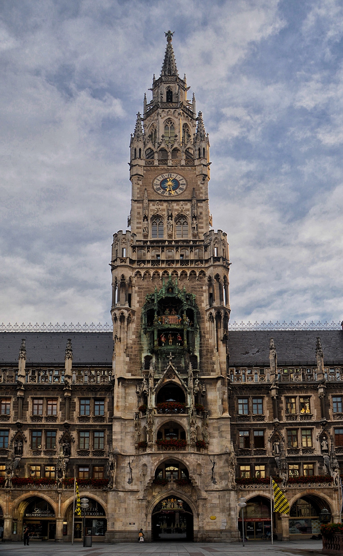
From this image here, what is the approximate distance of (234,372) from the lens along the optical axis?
64.8 m

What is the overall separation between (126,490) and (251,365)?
1873 centimetres

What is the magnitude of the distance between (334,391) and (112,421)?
23665 mm

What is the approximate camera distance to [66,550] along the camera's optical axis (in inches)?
1638

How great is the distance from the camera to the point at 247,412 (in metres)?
63.4

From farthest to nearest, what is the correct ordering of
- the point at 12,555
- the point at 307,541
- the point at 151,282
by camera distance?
the point at 151,282 > the point at 307,541 > the point at 12,555

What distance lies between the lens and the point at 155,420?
58219 mm

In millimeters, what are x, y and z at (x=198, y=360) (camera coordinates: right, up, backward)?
(2817, -8544, -61875)

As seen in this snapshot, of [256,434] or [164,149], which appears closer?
[256,434]

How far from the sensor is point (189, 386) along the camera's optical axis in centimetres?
5931

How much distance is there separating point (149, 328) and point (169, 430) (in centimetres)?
1050

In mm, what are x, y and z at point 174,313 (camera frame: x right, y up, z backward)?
(357, -3833, -64312)

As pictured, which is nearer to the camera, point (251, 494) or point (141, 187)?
point (251, 494)

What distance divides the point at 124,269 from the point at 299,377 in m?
22.2

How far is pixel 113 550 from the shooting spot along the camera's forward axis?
141ft

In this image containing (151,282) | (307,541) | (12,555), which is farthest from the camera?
(151,282)

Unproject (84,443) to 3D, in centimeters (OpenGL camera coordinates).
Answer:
(-890, -1700, -6181)

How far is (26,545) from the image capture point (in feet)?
165

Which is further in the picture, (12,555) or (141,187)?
(141,187)

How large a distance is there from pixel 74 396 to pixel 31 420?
4.88 m

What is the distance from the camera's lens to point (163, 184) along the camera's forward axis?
236 ft

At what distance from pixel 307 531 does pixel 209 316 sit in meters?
23.5

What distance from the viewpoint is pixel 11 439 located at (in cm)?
6112
